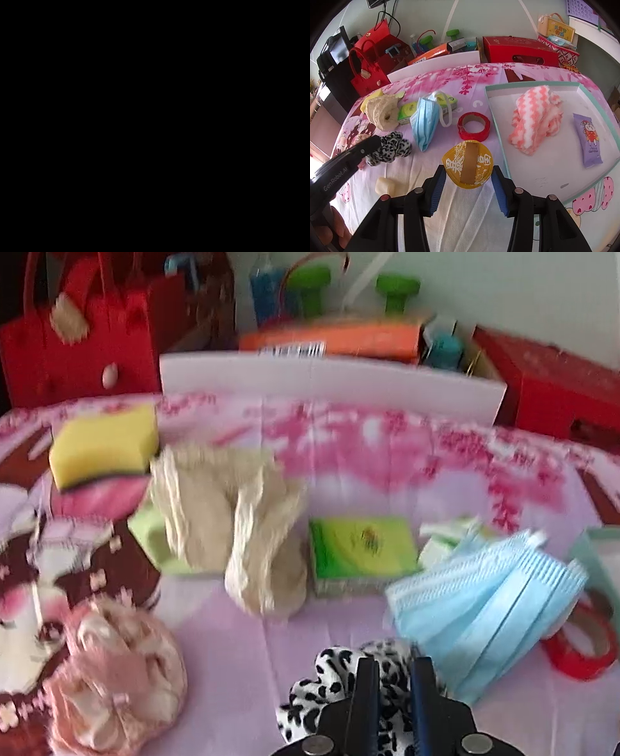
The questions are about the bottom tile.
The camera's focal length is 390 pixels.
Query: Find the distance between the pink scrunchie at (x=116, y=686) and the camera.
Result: 143 millimetres
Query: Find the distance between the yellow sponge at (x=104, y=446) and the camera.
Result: 287 millimetres
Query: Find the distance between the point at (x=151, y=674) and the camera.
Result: 161 millimetres
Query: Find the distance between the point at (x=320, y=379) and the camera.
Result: 423 millimetres
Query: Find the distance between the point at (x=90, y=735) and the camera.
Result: 132 millimetres
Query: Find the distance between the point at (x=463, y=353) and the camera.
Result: 575 millimetres
